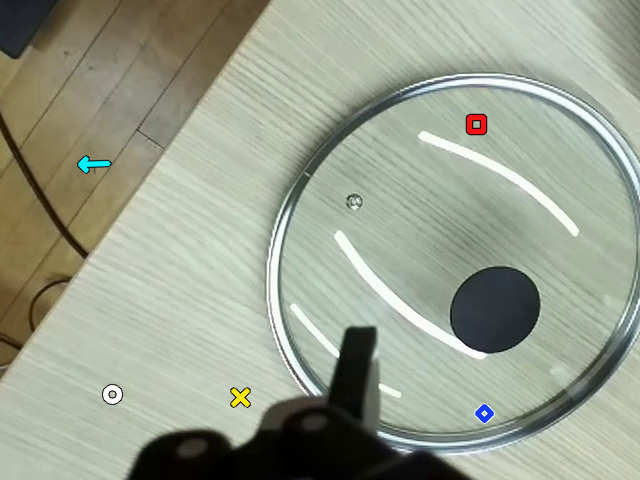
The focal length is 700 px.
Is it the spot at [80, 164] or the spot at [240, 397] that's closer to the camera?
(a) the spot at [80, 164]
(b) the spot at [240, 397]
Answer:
(b)
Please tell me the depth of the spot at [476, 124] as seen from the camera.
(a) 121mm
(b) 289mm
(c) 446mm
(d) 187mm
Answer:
(c)
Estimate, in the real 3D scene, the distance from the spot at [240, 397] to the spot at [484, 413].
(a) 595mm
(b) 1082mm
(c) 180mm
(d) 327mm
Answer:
(c)
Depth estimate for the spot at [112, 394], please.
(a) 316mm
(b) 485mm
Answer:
(b)
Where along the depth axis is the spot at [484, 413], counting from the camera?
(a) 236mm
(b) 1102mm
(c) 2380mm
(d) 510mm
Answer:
(d)
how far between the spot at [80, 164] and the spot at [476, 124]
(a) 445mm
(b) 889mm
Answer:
(b)
